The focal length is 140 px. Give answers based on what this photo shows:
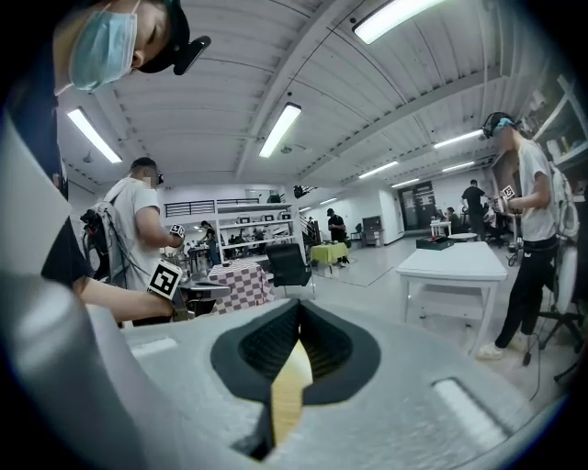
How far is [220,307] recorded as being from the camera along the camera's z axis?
135.9cm

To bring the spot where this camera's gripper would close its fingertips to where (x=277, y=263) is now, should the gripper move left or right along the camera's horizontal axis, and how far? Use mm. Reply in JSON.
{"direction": "left", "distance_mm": 234}

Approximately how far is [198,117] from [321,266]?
4.318 meters

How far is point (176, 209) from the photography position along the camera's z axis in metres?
4.681

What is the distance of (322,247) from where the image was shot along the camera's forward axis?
10.993ft

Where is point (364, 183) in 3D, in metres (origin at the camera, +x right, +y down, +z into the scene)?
(2.783, -1.990, 5.154)

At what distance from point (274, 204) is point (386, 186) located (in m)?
4.813

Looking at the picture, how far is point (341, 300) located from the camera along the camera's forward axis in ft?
6.354

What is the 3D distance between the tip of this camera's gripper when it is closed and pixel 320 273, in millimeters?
3554

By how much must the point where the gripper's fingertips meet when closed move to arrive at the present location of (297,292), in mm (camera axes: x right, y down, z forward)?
(36, 1088, 2400)

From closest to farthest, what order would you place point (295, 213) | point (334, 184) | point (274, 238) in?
point (274, 238)
point (295, 213)
point (334, 184)

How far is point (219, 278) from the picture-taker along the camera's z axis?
1385 mm

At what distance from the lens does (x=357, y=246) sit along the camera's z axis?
5.733 m

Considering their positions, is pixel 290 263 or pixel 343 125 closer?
pixel 290 263

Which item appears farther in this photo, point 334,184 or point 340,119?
point 334,184

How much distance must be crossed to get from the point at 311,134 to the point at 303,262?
2.456m

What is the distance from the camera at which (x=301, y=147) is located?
248.1 centimetres

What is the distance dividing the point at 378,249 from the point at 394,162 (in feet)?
10.513

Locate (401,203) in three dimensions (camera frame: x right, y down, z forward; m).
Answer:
(4.484, -1.226, 5.049)

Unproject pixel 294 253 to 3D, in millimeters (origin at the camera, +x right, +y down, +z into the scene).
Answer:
(-15, 277, 1753)

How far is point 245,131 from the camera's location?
2059mm

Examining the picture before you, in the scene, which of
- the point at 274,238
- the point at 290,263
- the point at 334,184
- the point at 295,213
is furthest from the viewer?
the point at 334,184

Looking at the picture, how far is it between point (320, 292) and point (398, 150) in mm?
4274

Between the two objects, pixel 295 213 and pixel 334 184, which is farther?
pixel 334 184

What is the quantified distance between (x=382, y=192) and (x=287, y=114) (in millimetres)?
5029

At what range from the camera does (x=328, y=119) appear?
2.037m

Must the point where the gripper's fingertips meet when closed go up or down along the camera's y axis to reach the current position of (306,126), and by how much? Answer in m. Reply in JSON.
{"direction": "up", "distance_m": 1.985}
